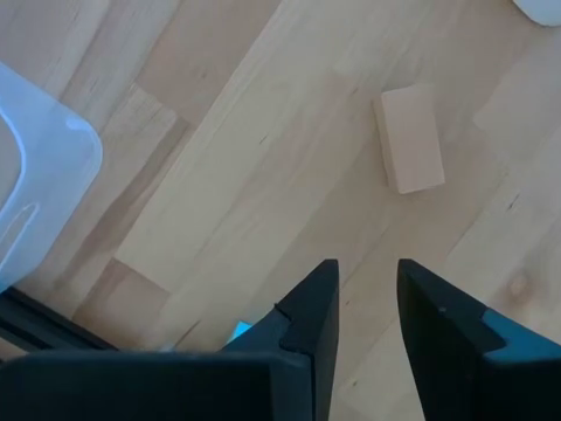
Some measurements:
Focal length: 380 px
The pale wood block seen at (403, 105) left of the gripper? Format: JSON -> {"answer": false}
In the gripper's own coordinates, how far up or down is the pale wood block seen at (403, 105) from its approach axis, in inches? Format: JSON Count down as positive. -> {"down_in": -1.5}
